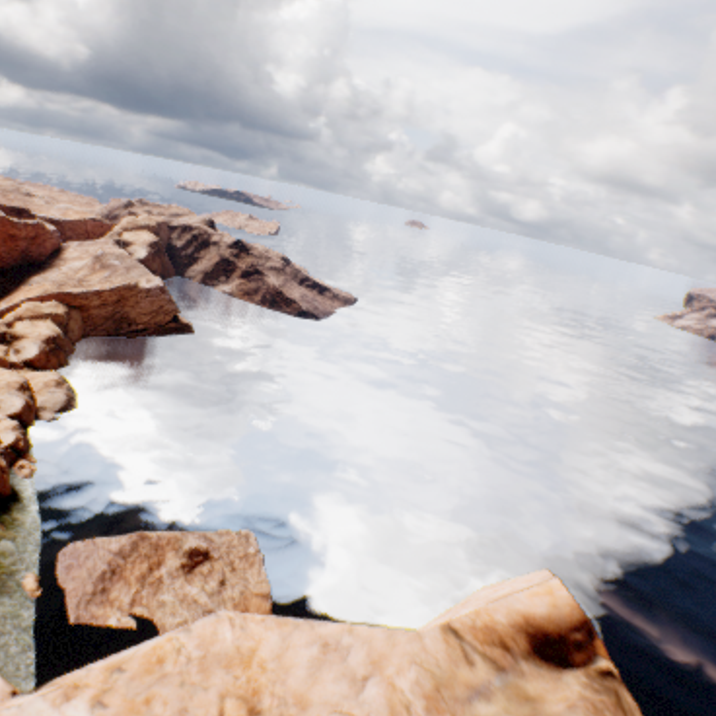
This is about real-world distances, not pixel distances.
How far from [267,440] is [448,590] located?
74.4 ft

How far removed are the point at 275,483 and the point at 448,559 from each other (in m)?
15.4

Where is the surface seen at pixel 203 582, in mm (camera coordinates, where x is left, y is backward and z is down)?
(10090, -40118, 14245)

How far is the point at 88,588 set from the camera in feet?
122

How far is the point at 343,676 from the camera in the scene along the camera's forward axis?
37.8ft

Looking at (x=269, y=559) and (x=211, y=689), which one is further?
(x=269, y=559)

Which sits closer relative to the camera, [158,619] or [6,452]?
[158,619]

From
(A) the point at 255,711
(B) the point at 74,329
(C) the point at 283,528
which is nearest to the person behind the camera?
(A) the point at 255,711

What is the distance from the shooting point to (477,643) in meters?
13.3

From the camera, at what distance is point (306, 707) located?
1080 cm

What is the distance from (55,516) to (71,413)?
16031mm

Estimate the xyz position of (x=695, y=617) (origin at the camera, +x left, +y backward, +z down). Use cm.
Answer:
(-2554, -5408, 1984)

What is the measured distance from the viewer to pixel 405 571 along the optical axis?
4886cm

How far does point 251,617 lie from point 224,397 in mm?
57801

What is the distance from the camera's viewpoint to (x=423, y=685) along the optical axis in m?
11.8

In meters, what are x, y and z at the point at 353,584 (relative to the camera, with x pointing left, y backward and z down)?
(0.70, -45.61, 15.78)

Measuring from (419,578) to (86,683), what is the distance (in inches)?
1599

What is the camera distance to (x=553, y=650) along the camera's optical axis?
46.5 ft

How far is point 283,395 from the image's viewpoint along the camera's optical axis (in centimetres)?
7407

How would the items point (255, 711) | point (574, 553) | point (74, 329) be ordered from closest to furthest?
1. point (255, 711)
2. point (574, 553)
3. point (74, 329)

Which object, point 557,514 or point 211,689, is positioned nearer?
point 211,689

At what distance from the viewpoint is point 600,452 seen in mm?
83391

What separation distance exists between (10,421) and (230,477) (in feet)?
61.7
